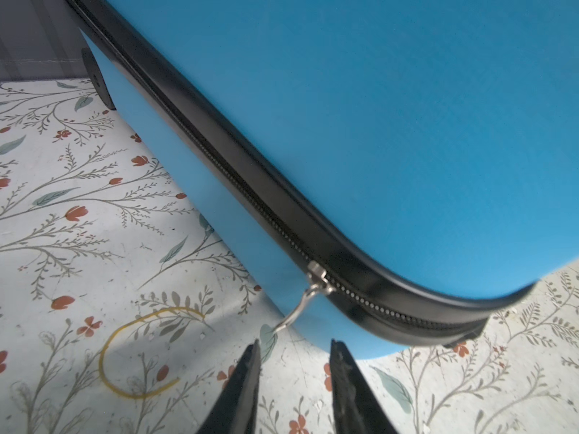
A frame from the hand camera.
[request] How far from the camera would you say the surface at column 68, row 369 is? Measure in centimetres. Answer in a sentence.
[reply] The surface at column 68, row 369 is at a depth of 14.2 centimetres.
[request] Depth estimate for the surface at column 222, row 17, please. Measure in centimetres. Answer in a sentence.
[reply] The surface at column 222, row 17 lies at roughly 7.4 centimetres from the camera.
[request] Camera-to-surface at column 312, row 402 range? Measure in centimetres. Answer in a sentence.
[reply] In this image, the depth of the surface at column 312, row 402 is roughly 14.9 centimetres.
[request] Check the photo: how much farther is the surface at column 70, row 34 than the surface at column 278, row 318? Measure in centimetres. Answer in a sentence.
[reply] Behind the surface at column 278, row 318, at a greater camera distance, sits the surface at column 70, row 34, by 15.4 centimetres.
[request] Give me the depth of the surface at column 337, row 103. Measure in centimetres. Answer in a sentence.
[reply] From the viewpoint of this photo, the surface at column 337, row 103 is 6.0 centimetres away.
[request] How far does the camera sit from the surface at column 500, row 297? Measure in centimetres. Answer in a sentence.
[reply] The distance from the camera to the surface at column 500, row 297 is 7.0 centimetres.
